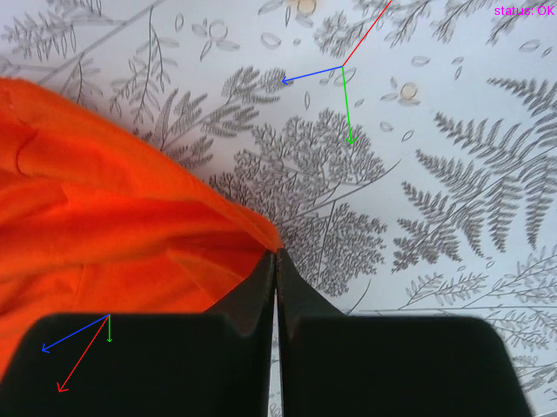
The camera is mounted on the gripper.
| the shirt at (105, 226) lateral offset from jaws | 8.9 cm to the left |
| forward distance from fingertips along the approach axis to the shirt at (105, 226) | 2.7 cm |
